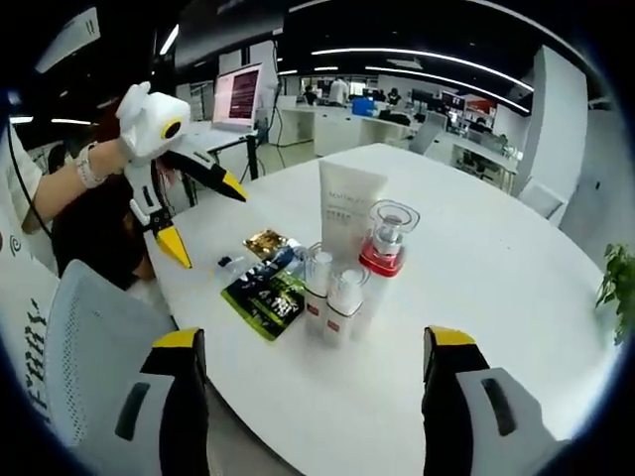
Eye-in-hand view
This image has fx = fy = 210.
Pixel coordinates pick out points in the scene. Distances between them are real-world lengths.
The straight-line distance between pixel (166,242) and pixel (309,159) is 3066 millimetres.
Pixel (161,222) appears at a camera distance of 171 millimetres.
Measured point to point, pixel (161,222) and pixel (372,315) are 242 millimetres apart.
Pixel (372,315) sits 209 millimetres from the camera.
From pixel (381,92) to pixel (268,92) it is 3039 millimetres.
